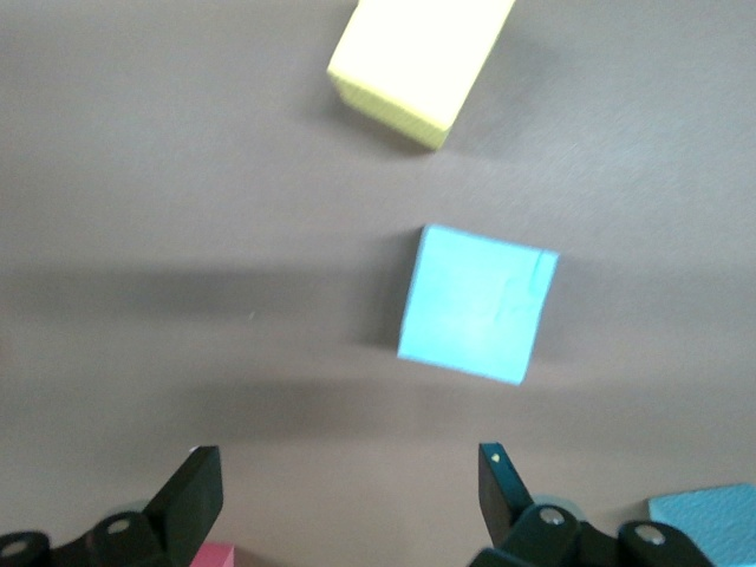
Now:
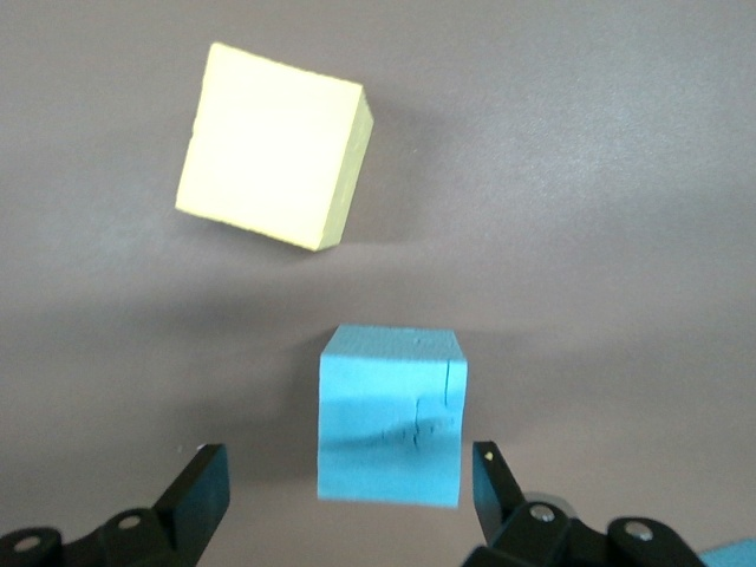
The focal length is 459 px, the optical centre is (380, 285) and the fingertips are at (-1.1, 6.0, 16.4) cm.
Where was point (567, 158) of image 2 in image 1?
[658, 112]
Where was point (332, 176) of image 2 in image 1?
[475, 66]
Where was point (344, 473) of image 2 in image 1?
[426, 337]
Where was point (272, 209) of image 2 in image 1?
[416, 86]
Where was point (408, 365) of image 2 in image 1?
[506, 247]
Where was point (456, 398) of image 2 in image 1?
[540, 286]
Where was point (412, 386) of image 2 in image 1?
[505, 268]
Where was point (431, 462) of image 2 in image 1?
[507, 340]
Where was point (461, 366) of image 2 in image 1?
[551, 258]
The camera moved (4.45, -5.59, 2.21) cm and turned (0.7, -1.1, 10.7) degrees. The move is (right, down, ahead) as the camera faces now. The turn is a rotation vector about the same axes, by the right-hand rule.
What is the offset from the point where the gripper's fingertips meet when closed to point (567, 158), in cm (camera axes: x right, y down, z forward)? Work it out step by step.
Match in image 1: (658, 112)
Lens distortion: small
Corrected for the turn = (658, 112) rotated by (-0.7, 1.1, -10.7) degrees = (632, 67)
Shift in y = 67 − 158 = -91 px
Pixels from centre = 67 − 285 = -218 px
Depth = (focal length × move down − pixels from centre × move ahead) ÷ shift = (459 × (-5.59) − (-218) × 2.21) ÷ (-91) = (-2565.81 − (-481.78)) ÷ (-91) = -2084.03 ÷ (-91) = 22.9 cm
Right of the camera = (x − centre x) × depth ÷ focal length = (567 − 380) × 22.9 ÷ 459 = 9.3 cm
Down from the camera = (y − centre y) × depth ÷ focal length = (158 − 285) × 22.9 ÷ 459 = -6.3 cm
Offset = (right, down, depth) − fingertips = (9.3, -6.3, 22.9) − (-1.1, 6.0, 16.4) = (10.4, -12.3, 6.5) cm
Between the fingers? no
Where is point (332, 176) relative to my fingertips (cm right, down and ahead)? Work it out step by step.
Match in image 1: (475, 66)
Lens distortion: small
Corrected for the turn = (475, 66) rotated by (-0.7, 1.1, -10.7) degrees = (442, 58)
Shift in y = 58 − 176 = -118 px
Pixels from centre = 58 − 285 = -227 px
Depth = (focal length × move down − pixels from centre × move ahead) ÷ shift = (459 × (-5.59) − (-227) × 2.21) ÷ (-118) = (-2565.81 − (-501.67)) ÷ (-118) = -2064.14 ÷ (-118) = 17.5 cm
Right of the camera = (x − centre x) × depth ÷ focal length = (332 − 380) × 17.5 ÷ 459 = -1.8 cm
Down from the camera = (y − centre y) × depth ÷ focal length = (176 − 285) × 17.5 ÷ 459 = -4.2 cm
Offset = (right, down, depth) − fingertips = (-1.8, -4.2, 17.5) − (-1.1, 6.0, 16.4) = (-0.7, -10.2, 1.1) cm
Between the fingers? no
